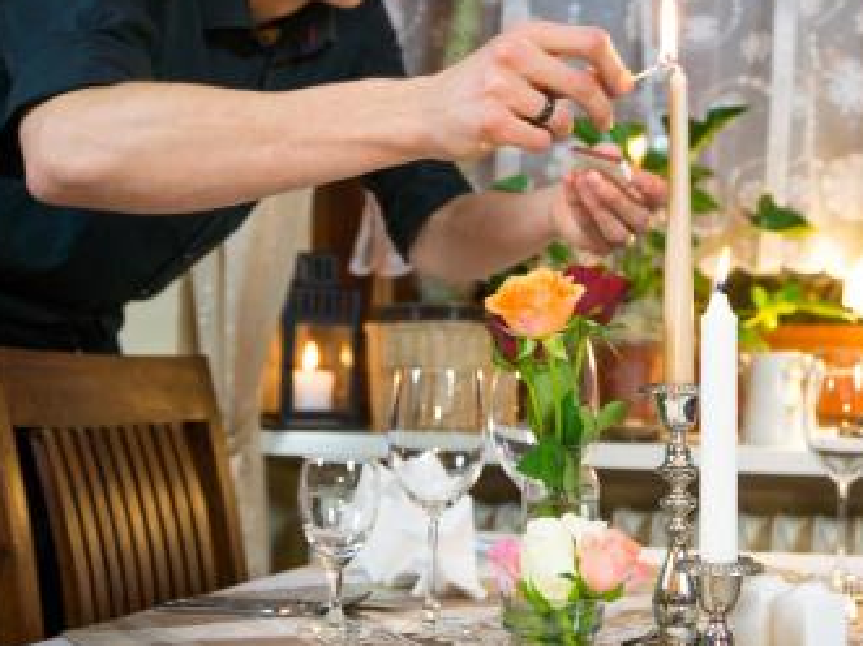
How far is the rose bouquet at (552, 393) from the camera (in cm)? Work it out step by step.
Edge pixels: (555, 266), (555, 512)
Real size ~ 16.1 cm
Size in the image = 512 - 266 = 246 px
Focal length ~ 1430 px
Depth = focal length * real size / size in the image = 1430 * 16.1 / 246 = 93.6 cm
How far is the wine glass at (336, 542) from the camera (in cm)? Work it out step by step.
Edge pixels: (345, 459), (316, 630)
Real size ~ 12.4 cm
Size in the image = sqrt((345 - 316)**2 + (630 - 459)**2) = 173 px
Depth = focal length * real size / size in the image = 1430 * 12.4 / 173 = 102.5 cm
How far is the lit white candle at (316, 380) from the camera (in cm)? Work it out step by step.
Edge pixels: (312, 339), (308, 412)
Real size ~ 12.5 cm
Size in the image = sqrt((312 - 308)**2 + (412 - 339)**2) = 73 px
Depth = focal length * real size / size in the image = 1430 * 12.5 / 73 = 244.9 cm
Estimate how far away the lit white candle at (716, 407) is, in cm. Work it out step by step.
Edge pixels: (719, 252), (716, 564)
Real size ~ 15.6 cm
Size in the image = sqrt((719 - 716)**2 + (564 - 252)**2) = 312 px
Depth = focal length * real size / size in the image = 1430 * 15.6 / 312 = 71.5 cm
